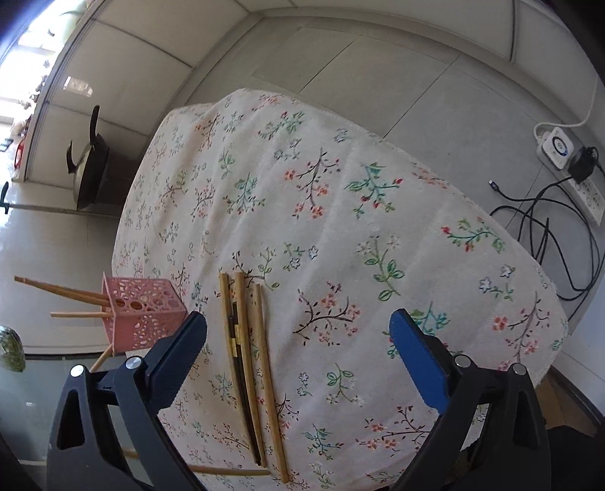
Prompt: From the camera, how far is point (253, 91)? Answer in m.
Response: 0.256

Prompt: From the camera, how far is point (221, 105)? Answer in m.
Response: 0.278

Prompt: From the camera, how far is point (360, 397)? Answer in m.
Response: 0.147

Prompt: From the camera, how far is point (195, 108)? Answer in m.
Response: 0.342

